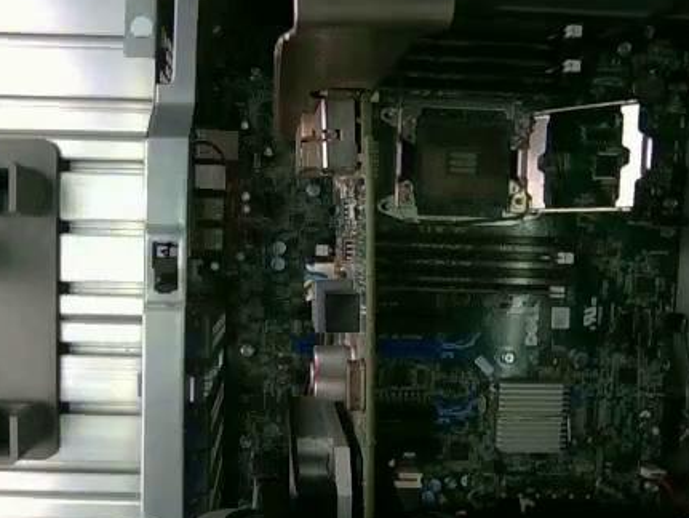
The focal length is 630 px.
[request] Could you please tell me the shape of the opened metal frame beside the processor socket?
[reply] A rectangular frame.
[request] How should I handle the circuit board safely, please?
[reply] Please disconnect the power, ground yourself against static, and hold the board only by its edges.
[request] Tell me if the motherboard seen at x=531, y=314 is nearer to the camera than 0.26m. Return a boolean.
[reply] False
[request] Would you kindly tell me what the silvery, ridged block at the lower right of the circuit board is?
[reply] A heatsink.
